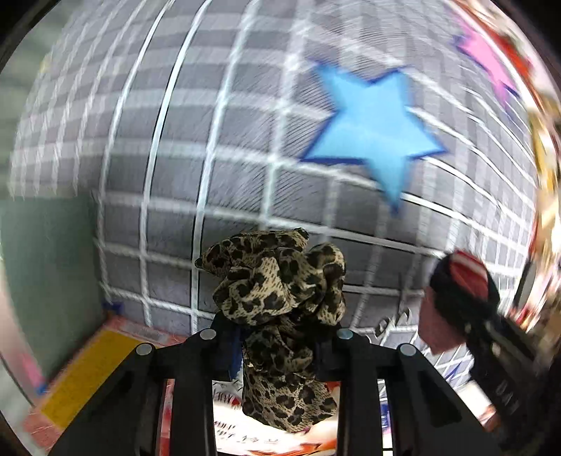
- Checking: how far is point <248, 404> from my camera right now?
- 92 mm.
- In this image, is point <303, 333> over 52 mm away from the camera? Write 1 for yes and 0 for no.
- 1
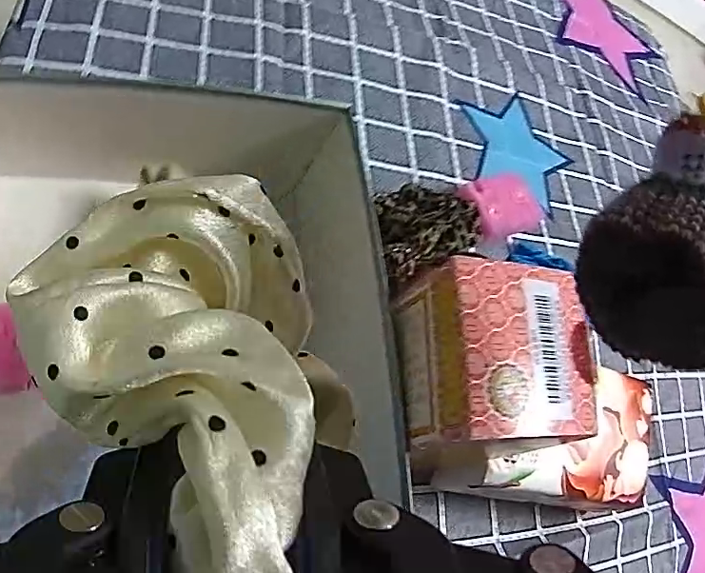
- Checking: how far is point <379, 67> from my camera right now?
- 468 mm.
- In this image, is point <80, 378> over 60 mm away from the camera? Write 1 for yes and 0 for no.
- 1
